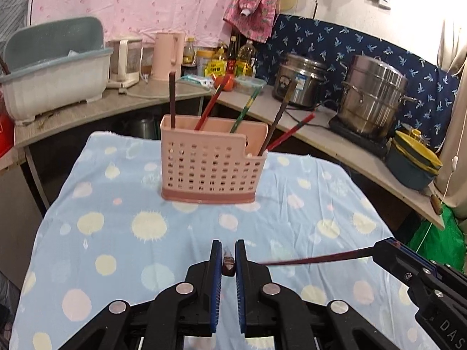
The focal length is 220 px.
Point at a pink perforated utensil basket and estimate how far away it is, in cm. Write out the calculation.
Pixel: (209, 165)
Edges: (161, 157), (263, 164)
Size in pixels = √((263 − 161)² + (164 − 157)²) = 102 px
Real size ≈ 18.0 cm
Depth = focal length × real size ÷ size in pixels = 220 × 18.0 ÷ 102 = 38.8 cm
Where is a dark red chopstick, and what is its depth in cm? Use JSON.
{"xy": [310, 117], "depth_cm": 32.3}
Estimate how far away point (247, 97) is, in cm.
99.4
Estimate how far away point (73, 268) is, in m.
0.25
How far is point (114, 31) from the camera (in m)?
0.68
